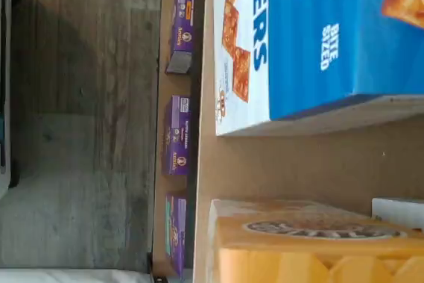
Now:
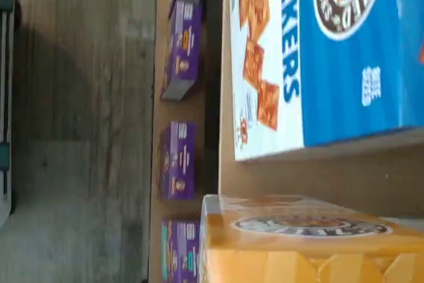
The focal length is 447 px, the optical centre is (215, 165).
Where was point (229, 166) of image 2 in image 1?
[210, 142]
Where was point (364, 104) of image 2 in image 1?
[322, 68]
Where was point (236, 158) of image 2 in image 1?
[217, 133]
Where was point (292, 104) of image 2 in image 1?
[260, 71]
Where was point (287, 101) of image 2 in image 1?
[256, 68]
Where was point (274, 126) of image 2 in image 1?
[246, 97]
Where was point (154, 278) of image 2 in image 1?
[158, 252]
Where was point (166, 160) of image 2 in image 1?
[168, 135]
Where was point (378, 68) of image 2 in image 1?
[337, 25]
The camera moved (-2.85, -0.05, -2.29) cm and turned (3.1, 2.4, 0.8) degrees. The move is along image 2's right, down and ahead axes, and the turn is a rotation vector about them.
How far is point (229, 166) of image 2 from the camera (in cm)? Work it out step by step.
Match in image 1: (210, 142)
Lens distortion: small
With the camera's turn undone = (210, 142) rotated by (-3.1, -2.4, -0.8) degrees = (191, 166)
Disparity in x = 191 − 229 = -38 px
Pixels from centre = 191 − 215 = -24 px
Depth = (focal length × move right − pixels from centre × move ahead) / disparity = (447 × (-2.85) − (-24) × (-2.29)) / (-38) = (-1273.95 − 54.96) / (-38) = -1328.91 / (-38) = 35.0 cm
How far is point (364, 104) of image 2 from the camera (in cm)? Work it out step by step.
Match in image 1: (322, 68)
Lens distortion: small
With the camera's turn undone = (322, 68) rotated by (-3.1, -2.4, -0.8) degrees = (300, 92)
Disparity in x = 300 − 364 = -64 px
Pixels from centre = 300 − 215 = 85 px
Depth = (focal length × move right − pixels from centre × move ahead) / disparity = (447 × (-2.85) − 85 × (-2.29)) / (-64) = (-1273.95 − (-194.65)) / (-64) = -1079.3 / (-64) = 16.9 cm
